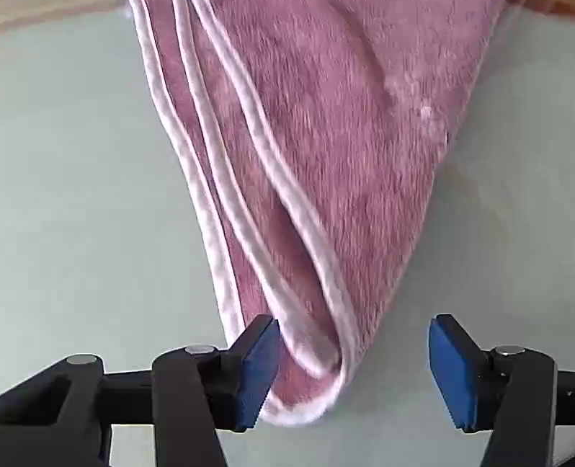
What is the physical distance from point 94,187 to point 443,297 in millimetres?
158

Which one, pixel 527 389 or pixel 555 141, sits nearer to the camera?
pixel 527 389

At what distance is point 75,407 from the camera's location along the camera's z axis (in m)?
0.081

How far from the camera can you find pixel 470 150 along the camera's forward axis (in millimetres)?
267

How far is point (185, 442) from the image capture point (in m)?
0.074

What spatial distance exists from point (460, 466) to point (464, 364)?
0.336 feet

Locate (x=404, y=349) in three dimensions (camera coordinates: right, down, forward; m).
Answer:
(0.045, 0.046, 0.206)

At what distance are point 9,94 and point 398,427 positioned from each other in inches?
9.60

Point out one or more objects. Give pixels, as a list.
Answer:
- pink towel [323, 106]

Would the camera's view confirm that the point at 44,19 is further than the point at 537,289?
Yes

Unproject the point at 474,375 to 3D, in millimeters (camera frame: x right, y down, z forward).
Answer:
(36, 28, 100)

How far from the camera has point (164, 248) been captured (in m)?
0.218

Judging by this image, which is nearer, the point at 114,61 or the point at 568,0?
the point at 114,61

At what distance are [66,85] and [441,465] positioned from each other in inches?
9.72

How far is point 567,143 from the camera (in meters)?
0.280

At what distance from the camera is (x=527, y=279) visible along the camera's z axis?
22.8 cm

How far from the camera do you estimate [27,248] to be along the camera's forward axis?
0.688 feet

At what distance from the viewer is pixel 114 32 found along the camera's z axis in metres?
0.285
